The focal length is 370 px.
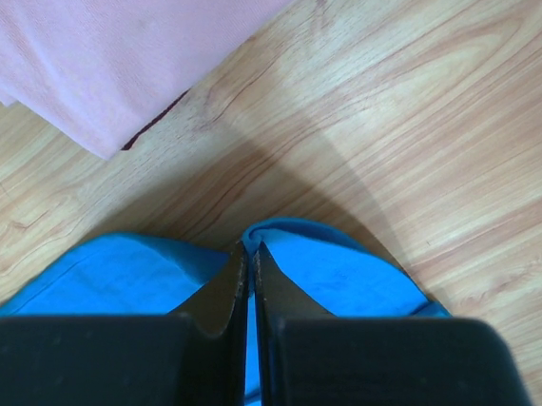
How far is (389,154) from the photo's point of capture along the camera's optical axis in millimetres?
194

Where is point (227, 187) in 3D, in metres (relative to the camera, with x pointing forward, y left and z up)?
(0.199, 0.024, 0.008)

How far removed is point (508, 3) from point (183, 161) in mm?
161

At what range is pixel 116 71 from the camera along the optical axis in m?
0.116

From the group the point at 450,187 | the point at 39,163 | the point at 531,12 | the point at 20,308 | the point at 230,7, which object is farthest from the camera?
the point at 20,308

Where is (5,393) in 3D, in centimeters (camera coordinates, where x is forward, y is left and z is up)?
(2.9, 2.2, -1.6)

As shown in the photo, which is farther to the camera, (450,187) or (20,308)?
(20,308)

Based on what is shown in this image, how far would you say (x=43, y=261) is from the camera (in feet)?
0.716

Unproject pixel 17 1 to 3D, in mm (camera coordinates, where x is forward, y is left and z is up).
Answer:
(102, 73, 58)

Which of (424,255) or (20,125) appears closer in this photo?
(20,125)

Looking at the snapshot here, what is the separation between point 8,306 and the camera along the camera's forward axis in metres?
0.236

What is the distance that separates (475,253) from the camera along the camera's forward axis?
238 millimetres

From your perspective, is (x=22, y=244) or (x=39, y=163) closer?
(x=39, y=163)

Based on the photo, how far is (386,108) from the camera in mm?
181

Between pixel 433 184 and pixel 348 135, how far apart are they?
0.060 metres

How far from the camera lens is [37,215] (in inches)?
7.88

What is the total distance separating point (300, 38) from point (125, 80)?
8.0 cm

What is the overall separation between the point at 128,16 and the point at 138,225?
0.128 meters

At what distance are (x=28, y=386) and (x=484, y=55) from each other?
7.90 inches

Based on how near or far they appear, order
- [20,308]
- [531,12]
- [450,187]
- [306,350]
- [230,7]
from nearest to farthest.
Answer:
1. [306,350]
2. [230,7]
3. [531,12]
4. [450,187]
5. [20,308]

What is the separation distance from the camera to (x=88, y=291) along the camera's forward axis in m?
0.225

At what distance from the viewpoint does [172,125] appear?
177mm

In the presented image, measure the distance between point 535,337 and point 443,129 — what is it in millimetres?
211
